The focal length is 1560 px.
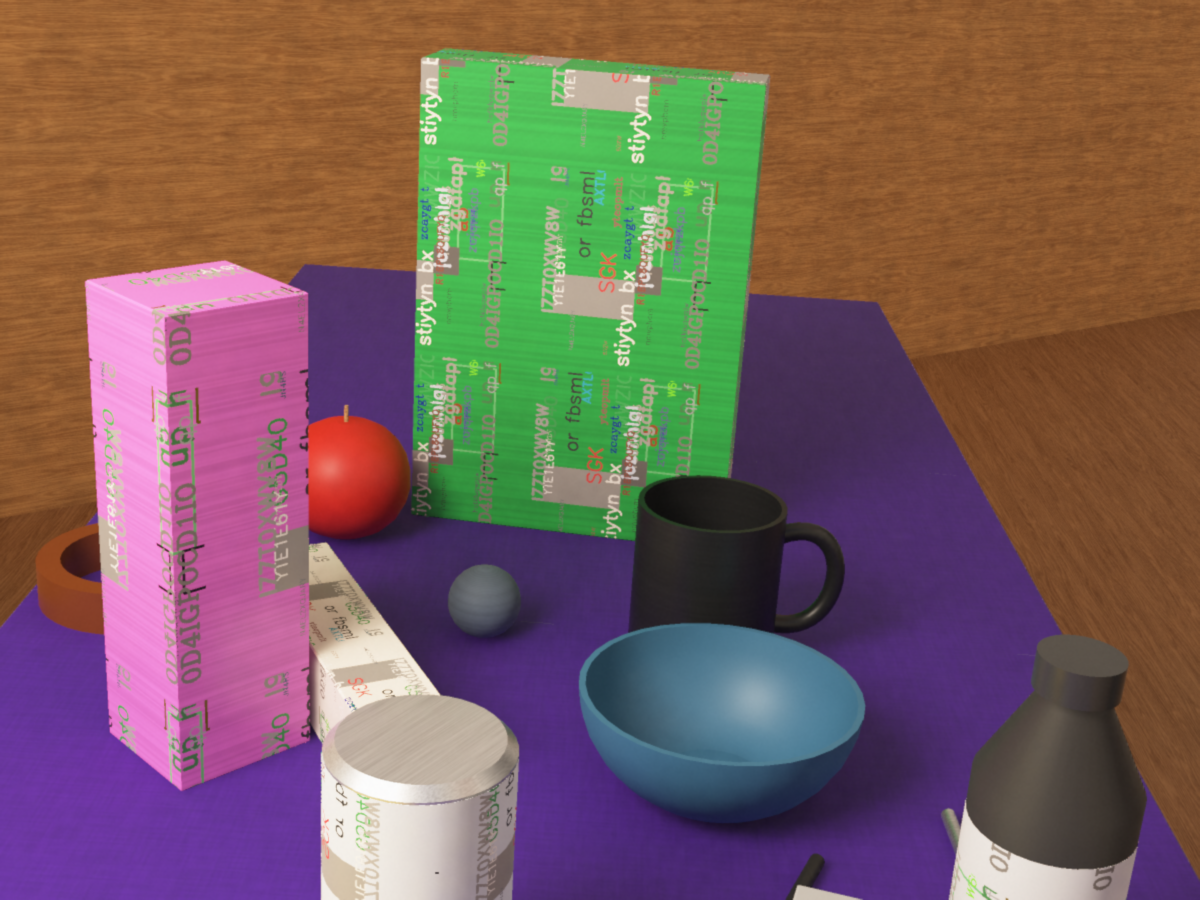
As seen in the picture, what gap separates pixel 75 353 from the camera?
2998 millimetres

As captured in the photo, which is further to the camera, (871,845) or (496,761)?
(871,845)

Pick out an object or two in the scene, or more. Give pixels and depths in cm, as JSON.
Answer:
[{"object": "box", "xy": [578, 283], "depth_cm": 93.8}, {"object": "mug", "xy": [720, 560], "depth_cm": 78.3}]

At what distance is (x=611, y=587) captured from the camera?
925mm

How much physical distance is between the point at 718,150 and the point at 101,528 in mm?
409

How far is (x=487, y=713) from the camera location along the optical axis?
0.541 m

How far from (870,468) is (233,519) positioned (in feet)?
1.926

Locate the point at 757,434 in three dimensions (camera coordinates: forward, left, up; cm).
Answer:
(119.5, -12.1, 1.2)

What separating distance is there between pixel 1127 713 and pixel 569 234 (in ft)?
6.395

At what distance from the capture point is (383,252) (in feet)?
10.890

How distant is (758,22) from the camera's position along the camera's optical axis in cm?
370.9

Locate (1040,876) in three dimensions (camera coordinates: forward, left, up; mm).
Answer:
(524, -148, -143)

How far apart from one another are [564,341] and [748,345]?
0.494m

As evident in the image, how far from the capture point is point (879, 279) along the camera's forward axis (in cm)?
423.8

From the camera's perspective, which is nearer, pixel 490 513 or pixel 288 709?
pixel 288 709

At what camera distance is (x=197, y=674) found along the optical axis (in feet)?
2.248

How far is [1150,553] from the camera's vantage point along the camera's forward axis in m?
3.208

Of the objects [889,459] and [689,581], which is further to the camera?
[889,459]
